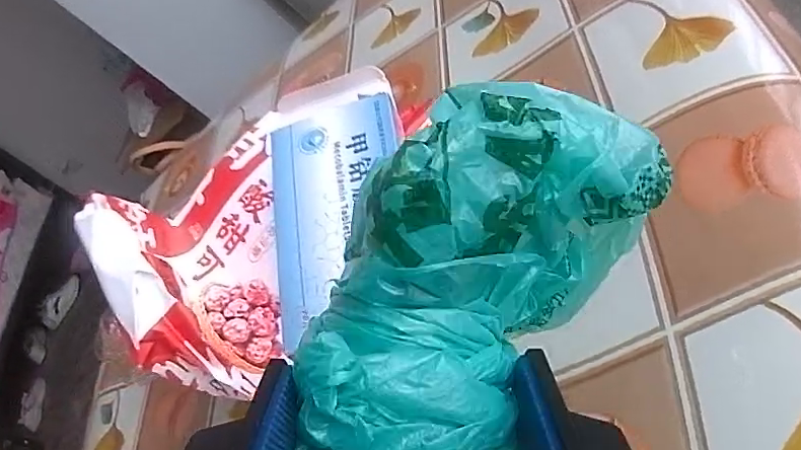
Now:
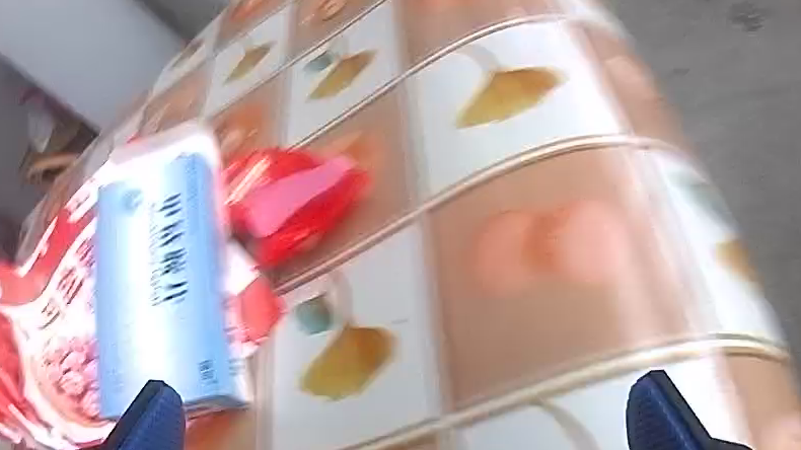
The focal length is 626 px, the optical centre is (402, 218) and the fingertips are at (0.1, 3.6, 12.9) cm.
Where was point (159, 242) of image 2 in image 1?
[347, 179]
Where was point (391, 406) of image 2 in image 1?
[610, 323]
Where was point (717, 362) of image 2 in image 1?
out of view
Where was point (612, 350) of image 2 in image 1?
out of view
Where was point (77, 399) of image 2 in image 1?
[242, 347]
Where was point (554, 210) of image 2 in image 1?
[750, 135]
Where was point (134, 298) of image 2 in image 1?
[323, 233]
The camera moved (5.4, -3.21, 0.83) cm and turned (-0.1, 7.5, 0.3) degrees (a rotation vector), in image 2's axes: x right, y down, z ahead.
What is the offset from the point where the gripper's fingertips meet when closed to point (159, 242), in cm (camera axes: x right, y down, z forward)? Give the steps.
In image 1: (347, 179)
Lens distortion: too large to triangulate
Depth by eye ≈ 29.6 cm
Right of the camera ≈ -12.1 cm
Down from the camera ≈ 1.2 cm
From the fingertips = (right, down, depth) − fingertips = (-12.1, 1.2, 29.6) − (0.1, 3.6, 12.9) = (-12.2, -2.4, 16.7) cm
Between the fingers? no
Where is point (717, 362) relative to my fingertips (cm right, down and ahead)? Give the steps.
In image 1: out of view, so can't triangulate
Depth by eye ≈ 18.1 cm
Right of the camera ≈ 10.2 cm
Down from the camera ≈ 4.7 cm
From the fingertips = (right, down, depth) − fingertips = (10.2, 4.7, 18.1) − (0.1, 3.6, 12.9) = (10.1, 1.1, 5.2) cm
Between the fingers? no
